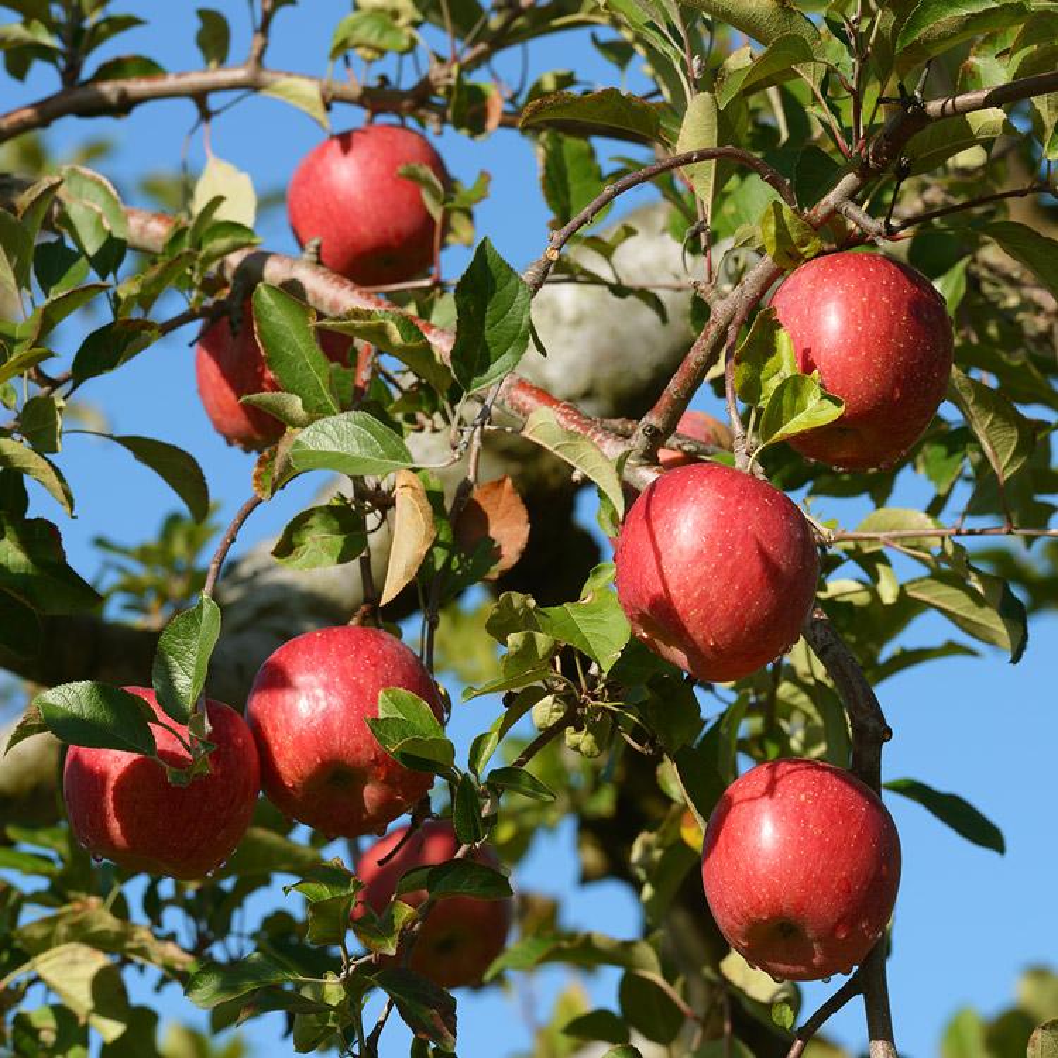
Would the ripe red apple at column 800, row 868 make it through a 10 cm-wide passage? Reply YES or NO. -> YES
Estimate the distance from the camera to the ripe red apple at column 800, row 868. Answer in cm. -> 80.4
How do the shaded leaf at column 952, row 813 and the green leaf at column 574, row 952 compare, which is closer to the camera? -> shaded leaf
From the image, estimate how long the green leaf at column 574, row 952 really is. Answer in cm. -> 8.1
